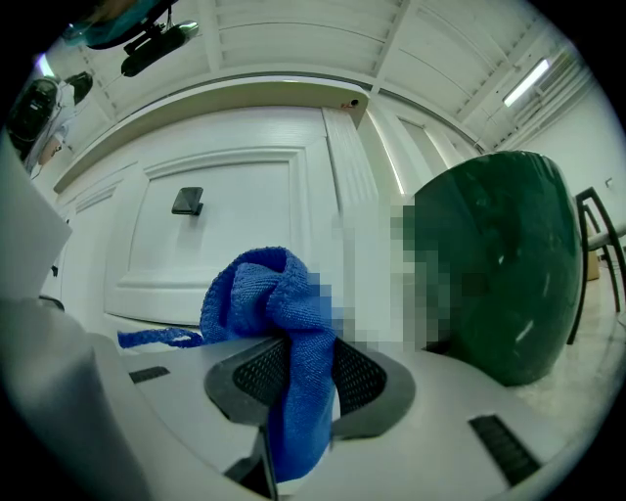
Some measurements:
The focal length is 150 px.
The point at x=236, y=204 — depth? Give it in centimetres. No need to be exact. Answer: 14
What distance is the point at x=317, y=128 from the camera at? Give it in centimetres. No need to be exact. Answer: 18
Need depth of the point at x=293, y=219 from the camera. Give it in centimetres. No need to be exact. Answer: 14
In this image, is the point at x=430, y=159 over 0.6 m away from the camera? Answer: yes
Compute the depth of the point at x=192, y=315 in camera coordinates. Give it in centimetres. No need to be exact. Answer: 10
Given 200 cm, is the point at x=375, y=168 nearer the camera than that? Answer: yes
